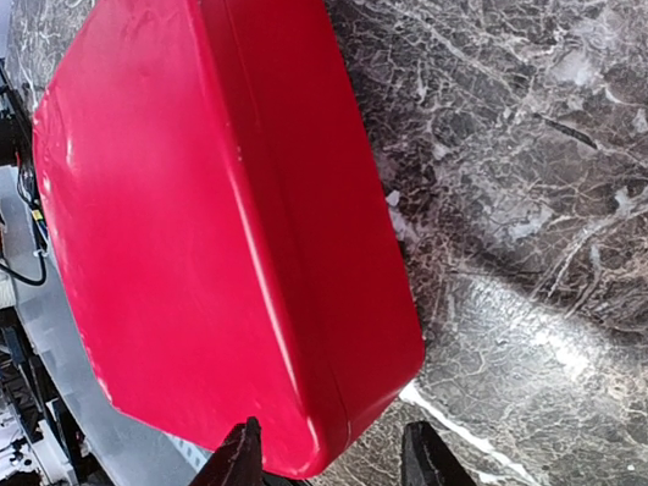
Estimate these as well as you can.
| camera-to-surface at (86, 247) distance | 17.6 centimetres |
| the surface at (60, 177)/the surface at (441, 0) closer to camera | the surface at (441, 0) |
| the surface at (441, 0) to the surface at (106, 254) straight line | 16.0 centimetres |
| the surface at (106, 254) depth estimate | 16.0 centimetres |
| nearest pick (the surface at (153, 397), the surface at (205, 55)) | the surface at (205, 55) |
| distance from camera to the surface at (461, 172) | 12.8 centimetres |
